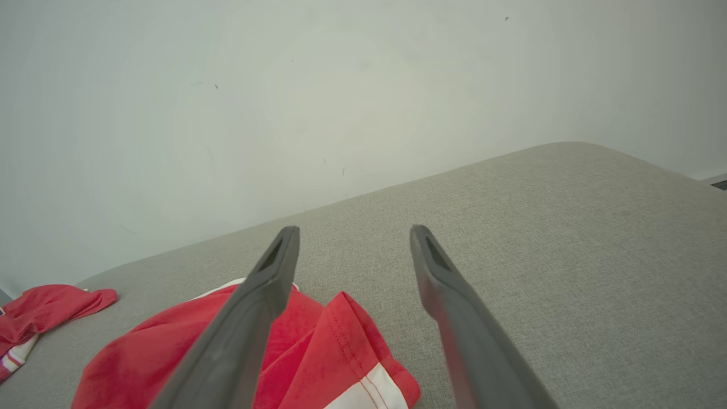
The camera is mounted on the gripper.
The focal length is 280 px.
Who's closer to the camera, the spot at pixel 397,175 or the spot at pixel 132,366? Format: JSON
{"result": "spot at pixel 132,366"}
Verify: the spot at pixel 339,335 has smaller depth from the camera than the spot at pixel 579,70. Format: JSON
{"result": true}
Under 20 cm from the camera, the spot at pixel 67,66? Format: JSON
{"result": false}
